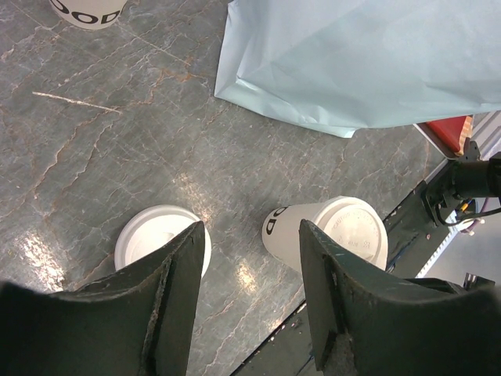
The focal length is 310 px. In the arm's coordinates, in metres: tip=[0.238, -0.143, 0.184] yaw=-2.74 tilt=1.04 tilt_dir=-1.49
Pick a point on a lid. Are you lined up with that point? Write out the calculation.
Lid: pixel (159, 223)
Going straight down, the gripper lands at: (171, 220)
Offset right in the picture ≈ -0.016 m
Offset up in the picture ≈ -0.002 m
Picture right, in the arm's axes = (cos(yaw), sin(yaw)) = (cos(-2.74), sin(-2.74)) = (-0.920, -0.391)
Picture up, in the arm's axes = (-sin(yaw), cos(yaw)) = (0.391, -0.920)
Move = offset right * picture right + offset up * picture up = -0.016 * (-0.920, -0.391) + (-0.002) * (0.391, -0.920) = (0.014, 0.008) m
Target = tip + move = (0.238, -0.143) + (0.014, 0.008) = (0.252, -0.135) m
Distance to move = sqrt(0.014^2 + 0.008^2) = 0.016 m
Lined up (within 0.02 m)? 0.016 < 0.02, so yes
